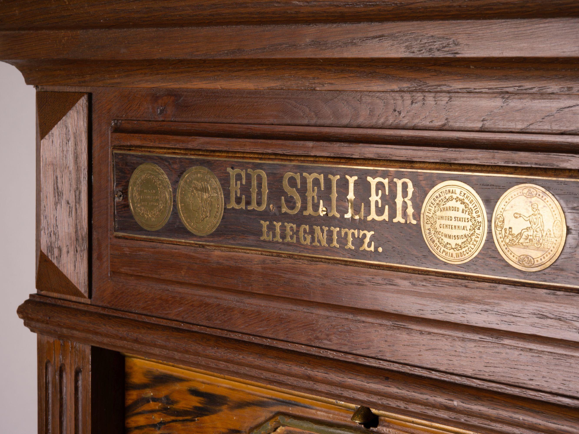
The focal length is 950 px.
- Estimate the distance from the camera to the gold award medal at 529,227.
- 44.3 centimetres.
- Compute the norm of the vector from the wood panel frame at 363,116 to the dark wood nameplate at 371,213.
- 4.9 centimetres.
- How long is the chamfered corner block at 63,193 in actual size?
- 12.2 centimetres.
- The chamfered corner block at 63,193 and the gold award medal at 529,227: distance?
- 28.3 centimetres.
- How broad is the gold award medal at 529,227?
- 4.1 centimetres.
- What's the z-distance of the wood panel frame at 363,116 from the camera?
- 47.5 centimetres.
